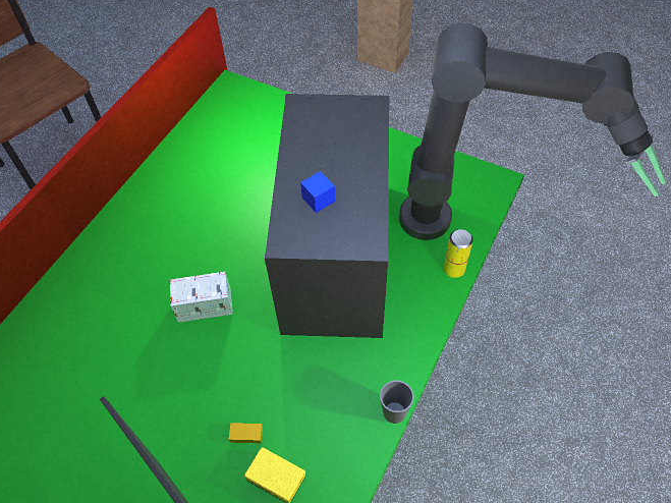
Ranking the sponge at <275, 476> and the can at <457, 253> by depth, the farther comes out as the can.
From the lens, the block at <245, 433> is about 5 feet away.
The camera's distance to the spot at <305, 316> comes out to 5 feet.
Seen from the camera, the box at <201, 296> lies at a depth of 5 feet.
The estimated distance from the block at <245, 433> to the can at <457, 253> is 2 feet.
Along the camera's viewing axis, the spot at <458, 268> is 5 feet out.
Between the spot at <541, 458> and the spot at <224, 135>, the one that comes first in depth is the spot at <224, 135>.
